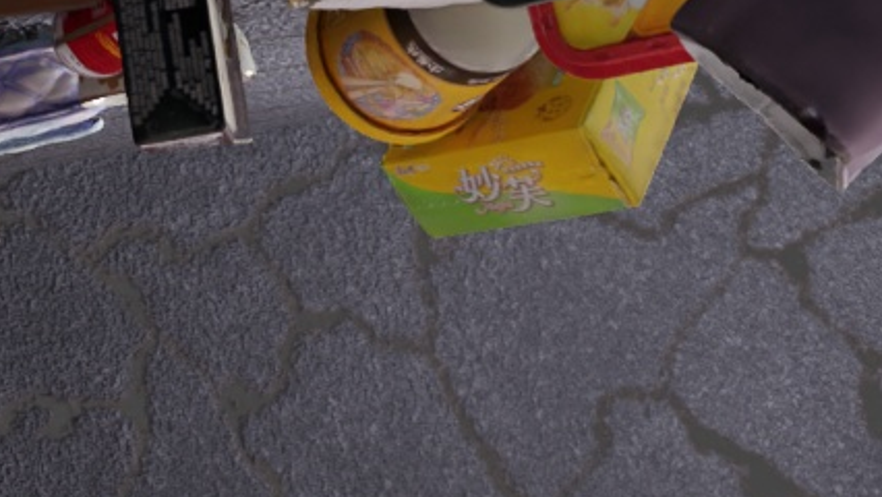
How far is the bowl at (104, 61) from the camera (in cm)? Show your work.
Edge pixels: (57, 41), (257, 70)
Actual size ≈ 12.7 cm
Size in pixels = √((257 − 57)² + (70 − 41)²) = 202 px
Focal length ≈ 1900 px
Depth = focal length × actual size ÷ size in pixels = 1900 × 12.7 ÷ 202 = 119.5 cm
